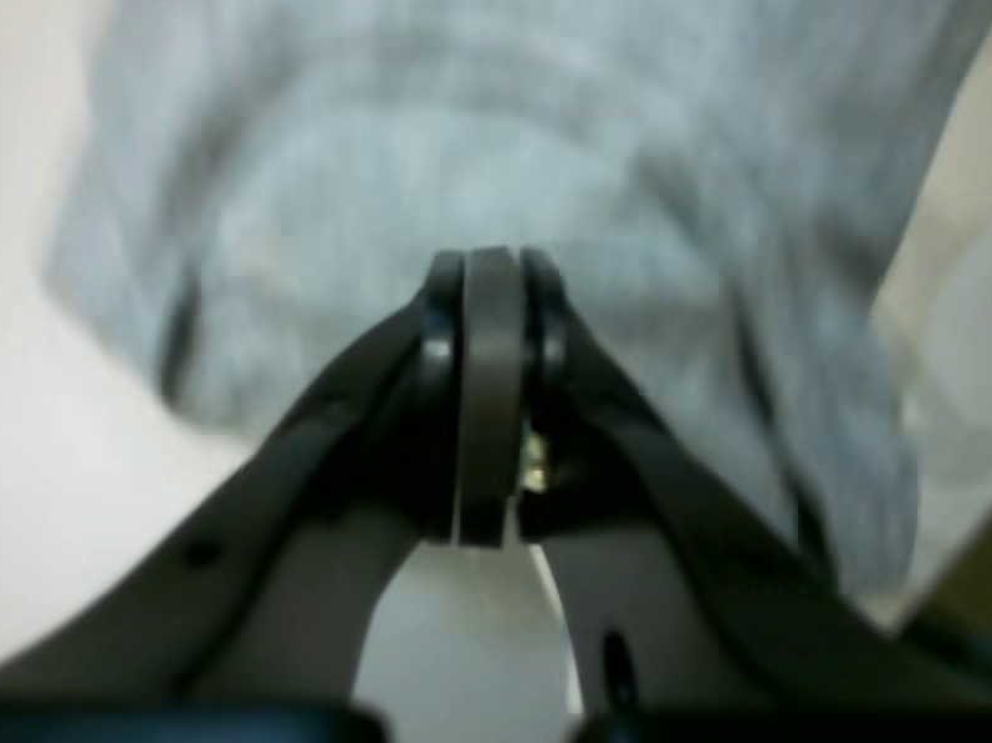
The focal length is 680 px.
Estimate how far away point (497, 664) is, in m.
0.19
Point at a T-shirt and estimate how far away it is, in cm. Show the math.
Position in the image: (555, 90)
Endpoints: (118, 4), (911, 213)
Apparent span = √((911 - 118)² + (213 - 4)²) = 820 px
True span ≈ 22.9 cm
Depth = focal length · true span / apparent span = 680 · 22.9 / 820 = 19.0 cm
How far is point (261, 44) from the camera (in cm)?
18.1
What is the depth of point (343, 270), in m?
0.18
